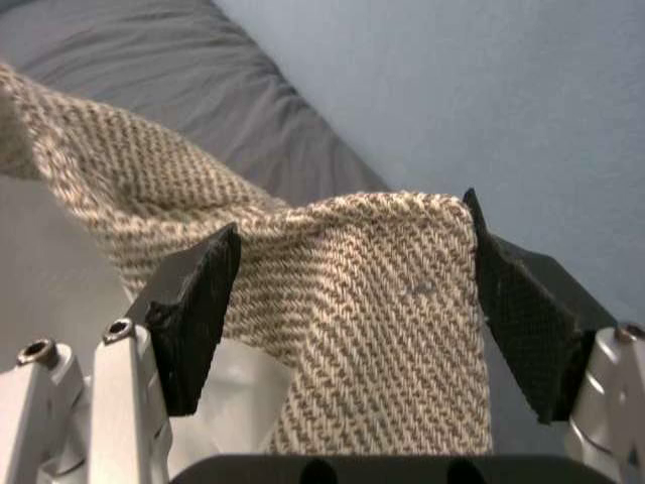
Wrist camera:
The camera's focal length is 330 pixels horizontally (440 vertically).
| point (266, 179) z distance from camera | 48.2cm |
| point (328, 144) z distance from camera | 55.2cm |
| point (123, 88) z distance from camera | 58.0cm |
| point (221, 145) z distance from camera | 51.8cm |
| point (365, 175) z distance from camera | 50.8cm |
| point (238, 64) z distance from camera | 67.7cm |
